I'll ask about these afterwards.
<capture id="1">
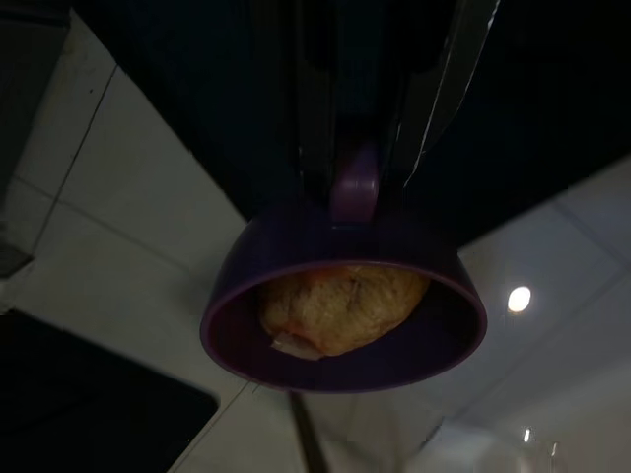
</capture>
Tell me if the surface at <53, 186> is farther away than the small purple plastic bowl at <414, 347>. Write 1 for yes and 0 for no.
1

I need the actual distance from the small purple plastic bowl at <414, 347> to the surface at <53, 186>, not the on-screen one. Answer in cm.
I get 94.2 cm.

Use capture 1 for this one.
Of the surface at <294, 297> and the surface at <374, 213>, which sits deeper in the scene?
Probably the surface at <294, 297>.

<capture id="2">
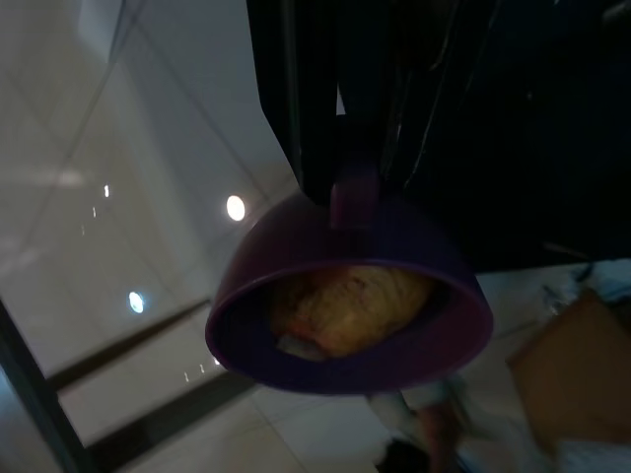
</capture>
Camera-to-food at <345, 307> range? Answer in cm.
About 14.6 cm from the camera.

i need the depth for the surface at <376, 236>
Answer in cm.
Roughly 10.7 cm.

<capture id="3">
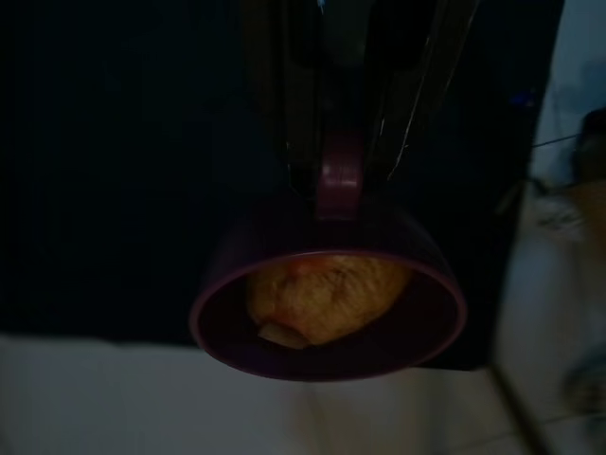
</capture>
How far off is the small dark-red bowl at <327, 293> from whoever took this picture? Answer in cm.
The camera is 13.1 cm from the small dark-red bowl at <327, 293>.

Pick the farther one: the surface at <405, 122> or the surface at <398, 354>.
My answer is the surface at <398, 354>.

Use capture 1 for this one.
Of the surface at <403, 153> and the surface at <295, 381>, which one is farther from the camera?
I think the surface at <295, 381>.

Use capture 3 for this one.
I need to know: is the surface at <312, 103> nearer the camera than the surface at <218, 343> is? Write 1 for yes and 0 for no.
1

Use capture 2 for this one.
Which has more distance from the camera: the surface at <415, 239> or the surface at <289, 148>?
Farther: the surface at <415, 239>

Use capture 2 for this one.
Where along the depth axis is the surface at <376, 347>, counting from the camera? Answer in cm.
I'd estimate 19.6 cm.

